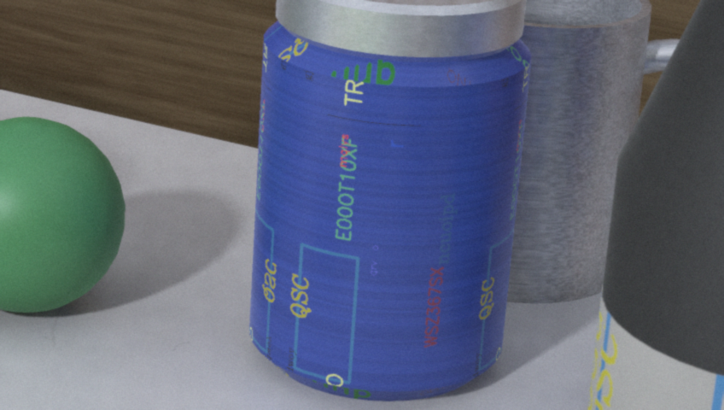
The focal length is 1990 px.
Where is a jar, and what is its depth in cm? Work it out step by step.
Position in the image: (388, 192)
Edge pixels: (256, 190), (516, 203)
Span in pixels = √((516 - 256)² + (203 - 190)²) = 260 px
True span ≈ 7.1 cm
Depth = focal length × true span / span in pixels = 1990 × 7.1 / 260 = 54.3 cm
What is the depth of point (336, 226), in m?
0.523
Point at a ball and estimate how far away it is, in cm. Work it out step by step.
Position in the image: (54, 214)
Edge pixels: (62, 124), (62, 305)
Span in pixels = 305 - 124 = 181 px
True span ≈ 5.2 cm
Depth = focal length × true span / span in pixels = 1990 × 5.2 / 181 = 57.2 cm
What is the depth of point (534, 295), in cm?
61.4
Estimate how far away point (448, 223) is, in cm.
52.4
